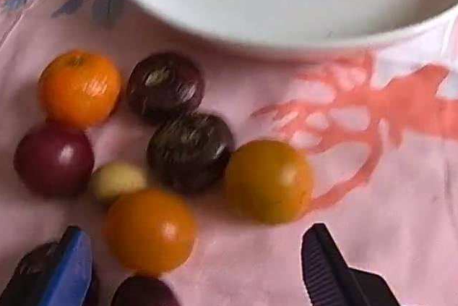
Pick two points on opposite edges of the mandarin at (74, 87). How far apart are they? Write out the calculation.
True size ≈ 4.3 cm
Edges: (40, 76), (118, 101)
Size in the image = √((118 - 40)² + (101 - 76)²) = 82 px
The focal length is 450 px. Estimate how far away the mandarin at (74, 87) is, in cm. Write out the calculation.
Distance = focal length · true size / size in the image = 450 · 4.3 / 82 = 23.6 cm
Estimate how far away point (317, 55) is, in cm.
20.2
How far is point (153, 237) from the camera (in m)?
0.17
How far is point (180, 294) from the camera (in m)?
0.17
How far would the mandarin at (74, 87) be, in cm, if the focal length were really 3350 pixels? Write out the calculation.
Distance = focal length · true size / size in the image = 3350 · 4.3 / 82 = 175.7 cm
